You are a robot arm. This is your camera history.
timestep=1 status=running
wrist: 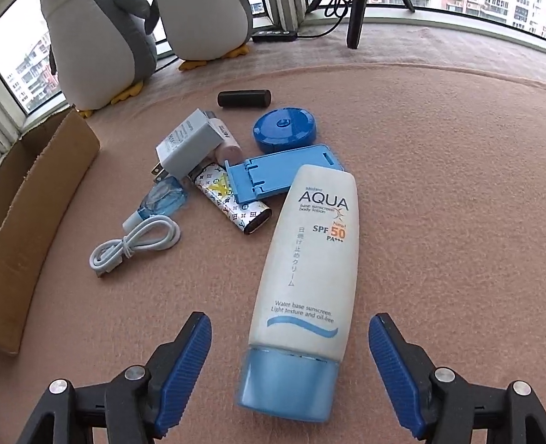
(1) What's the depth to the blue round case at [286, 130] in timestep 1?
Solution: 21.3 cm
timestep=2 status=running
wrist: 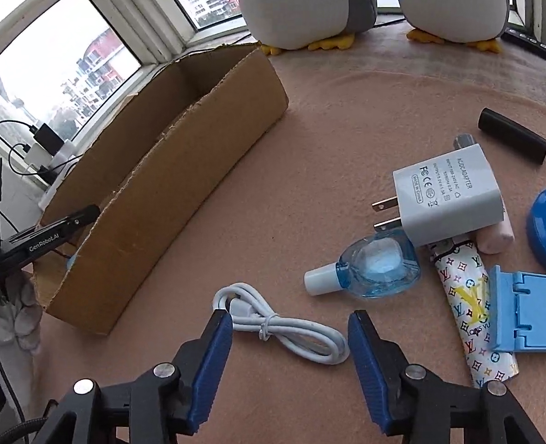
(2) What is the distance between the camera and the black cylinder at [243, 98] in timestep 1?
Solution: 25.5 cm
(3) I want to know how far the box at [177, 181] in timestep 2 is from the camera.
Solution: 18.7 cm
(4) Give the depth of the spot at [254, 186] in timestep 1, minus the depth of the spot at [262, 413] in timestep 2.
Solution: 6.6 cm
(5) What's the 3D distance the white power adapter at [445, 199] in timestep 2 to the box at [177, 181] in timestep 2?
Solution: 16.2 cm
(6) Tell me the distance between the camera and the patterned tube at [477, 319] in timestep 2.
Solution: 9.3 cm
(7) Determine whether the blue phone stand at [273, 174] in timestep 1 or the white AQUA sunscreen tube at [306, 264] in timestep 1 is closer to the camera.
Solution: the white AQUA sunscreen tube
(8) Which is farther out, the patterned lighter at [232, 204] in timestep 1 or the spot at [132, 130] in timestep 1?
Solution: the spot at [132, 130] in timestep 1
